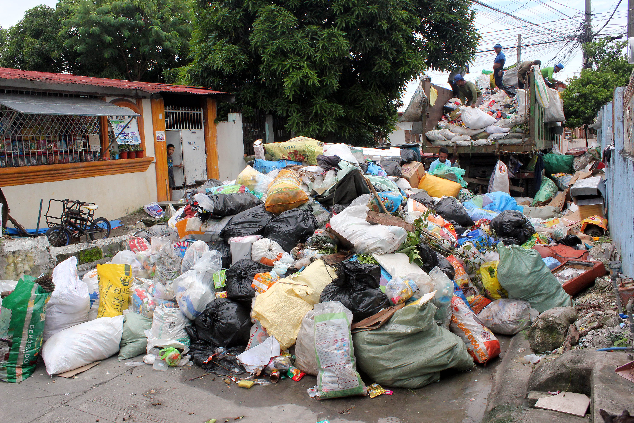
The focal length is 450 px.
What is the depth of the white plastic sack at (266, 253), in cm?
410.5
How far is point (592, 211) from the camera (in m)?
6.719
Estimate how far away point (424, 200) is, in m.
6.102
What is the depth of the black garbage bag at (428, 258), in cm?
409.8
